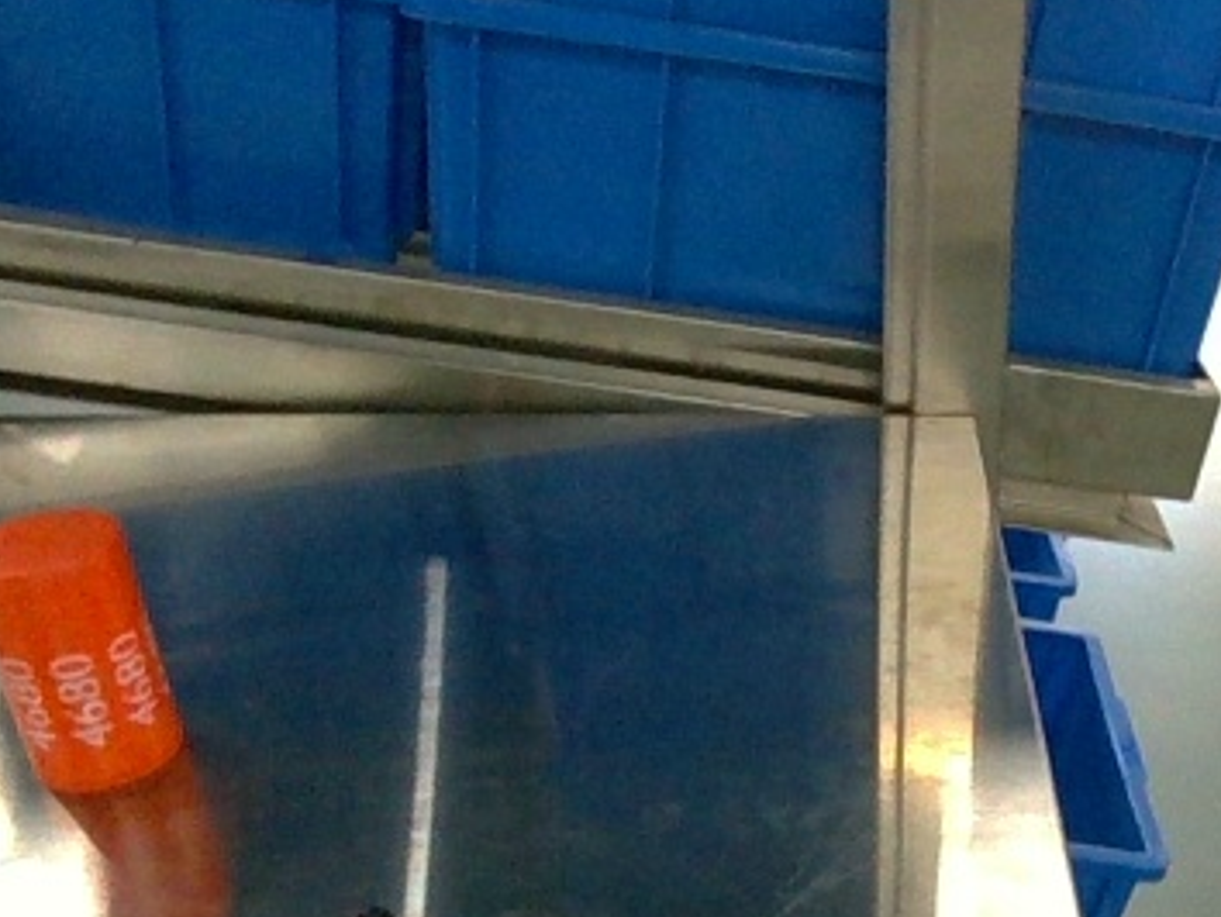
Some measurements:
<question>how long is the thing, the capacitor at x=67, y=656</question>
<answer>3.7 in</answer>
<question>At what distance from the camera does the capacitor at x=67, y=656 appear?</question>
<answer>16.9 in</answer>
